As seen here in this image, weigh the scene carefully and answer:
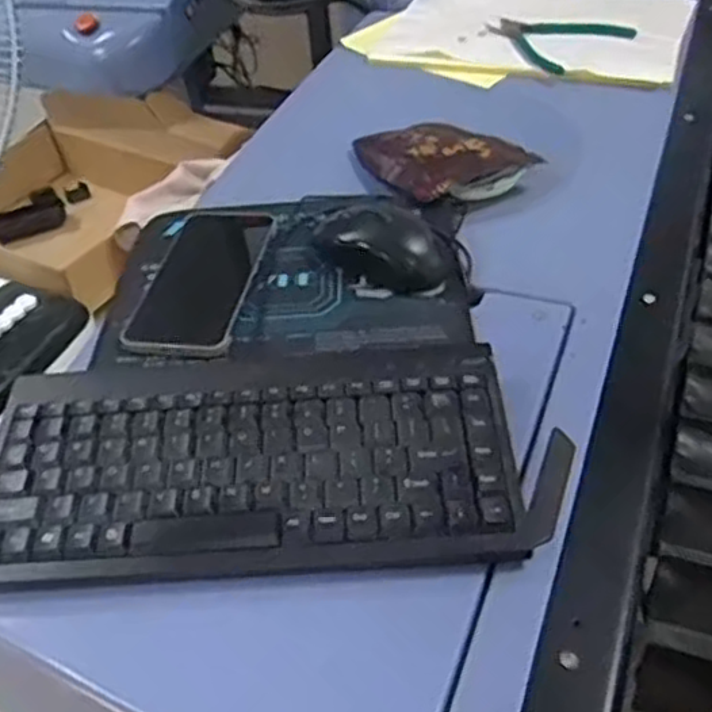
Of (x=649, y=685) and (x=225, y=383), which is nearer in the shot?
(x=649, y=685)

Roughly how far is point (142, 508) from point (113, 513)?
0.02 metres

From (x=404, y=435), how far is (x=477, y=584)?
0.298 feet

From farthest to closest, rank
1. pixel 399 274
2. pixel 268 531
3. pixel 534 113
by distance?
1. pixel 534 113
2. pixel 399 274
3. pixel 268 531

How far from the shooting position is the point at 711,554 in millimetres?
451

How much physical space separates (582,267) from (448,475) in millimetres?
243

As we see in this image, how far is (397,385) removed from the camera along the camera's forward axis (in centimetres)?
50.4

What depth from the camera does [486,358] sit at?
1.704 feet

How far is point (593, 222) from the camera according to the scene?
674 mm

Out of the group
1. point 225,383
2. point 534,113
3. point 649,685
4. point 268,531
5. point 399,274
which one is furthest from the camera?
point 534,113

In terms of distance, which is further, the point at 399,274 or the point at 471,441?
the point at 399,274

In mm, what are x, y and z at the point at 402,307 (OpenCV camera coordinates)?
(32, -34, 591)

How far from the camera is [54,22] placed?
4.744ft

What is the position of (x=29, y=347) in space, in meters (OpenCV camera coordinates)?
(-0.361, -0.010, 0.933)

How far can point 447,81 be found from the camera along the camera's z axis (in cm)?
85.4

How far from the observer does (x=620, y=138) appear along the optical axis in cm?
75.1

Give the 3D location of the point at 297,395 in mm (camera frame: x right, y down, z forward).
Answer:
(-35, 23, 499)

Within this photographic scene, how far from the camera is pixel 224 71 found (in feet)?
8.32

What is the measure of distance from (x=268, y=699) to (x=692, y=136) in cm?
58.7

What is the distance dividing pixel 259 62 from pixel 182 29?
1049 millimetres

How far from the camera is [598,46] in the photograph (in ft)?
2.83

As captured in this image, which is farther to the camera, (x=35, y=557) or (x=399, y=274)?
(x=399, y=274)

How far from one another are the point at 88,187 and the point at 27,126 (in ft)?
0.51
